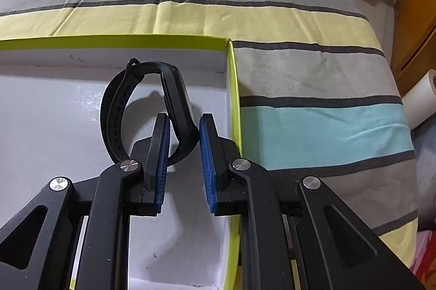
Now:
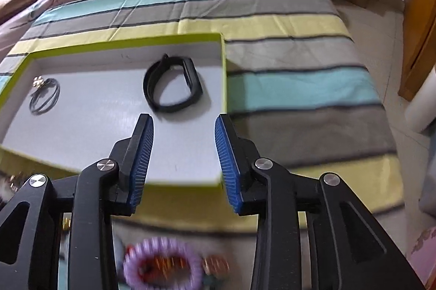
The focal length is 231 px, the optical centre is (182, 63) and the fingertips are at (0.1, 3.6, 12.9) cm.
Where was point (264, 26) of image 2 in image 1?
[281, 24]
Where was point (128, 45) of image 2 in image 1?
[81, 44]
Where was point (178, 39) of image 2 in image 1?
[155, 38]
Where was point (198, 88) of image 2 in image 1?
[184, 122]
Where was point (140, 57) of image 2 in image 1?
[98, 61]
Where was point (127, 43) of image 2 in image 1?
[79, 41]
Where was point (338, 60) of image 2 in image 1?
[374, 89]
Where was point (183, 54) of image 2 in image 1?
[162, 60]
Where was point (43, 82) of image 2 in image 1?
out of view
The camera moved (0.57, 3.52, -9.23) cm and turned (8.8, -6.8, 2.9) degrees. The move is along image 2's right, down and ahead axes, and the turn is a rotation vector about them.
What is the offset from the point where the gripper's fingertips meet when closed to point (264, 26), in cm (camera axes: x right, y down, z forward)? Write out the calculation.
In image 1: (281, 24)
Lens distortion: small
Corrected for the turn = (281, 24) rotated by (-8.8, 6.8, -2.9) degrees = (312, 53)
Shift in x = 312 − 264 = 48 px
Pixels from centre = 312 − 182 = 130 px
Depth = (focal length × move right − pixels from centre × move ahead) ÷ shift = (231 × 0.57 − 130 × (-9.23)) ÷ 48 = (131.67 − (-1199.9)) ÷ 48 = 1331.57 ÷ 48 = 27.7 cm
Right of the camera ≈ 10.5 cm
Down from the camera ≈ -4.8 cm
From the fingertips = (right, down, depth) − fingertips = (10.5, -4.8, 27.7) − (0.1, 3.6, 12.9) = (10.4, -8.4, 14.8) cm
Between the fingers? no
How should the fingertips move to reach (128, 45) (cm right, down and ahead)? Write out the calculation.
In image 1: (81, 44)
Lens distortion: small
Corrected for the turn = (81, 44) rotated by (-8.8, 6.8, -2.9) degrees = (112, 84)
Shift in y = 84 − 45 = 39 px
Pixels from centre = 84 − 63 = 21 px
Depth = (focal length × move down − pixels from centre × move ahead) ÷ shift = (231 × 3.52 − 21 × (-9.23)) ÷ 39 = (813.12 − (-193.83)) ÷ 39 = 1006.95 ÷ 39 = 25.8 cm
Right of the camera ≈ -6.1 cm
Down from the camera ≈ -2.2 cm
From the fingertips = (right, down, depth) − fingertips = (-6.1, -2.2, 25.8) − (0.1, 3.6, 12.9) = (-6.2, -5.8, 12.9) cm
Between the fingers? no
